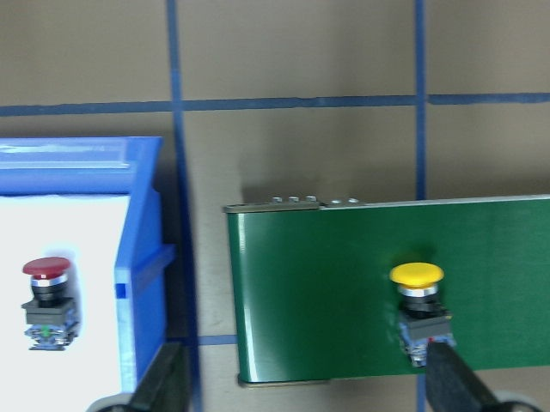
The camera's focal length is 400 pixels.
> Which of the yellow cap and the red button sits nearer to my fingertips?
the yellow cap
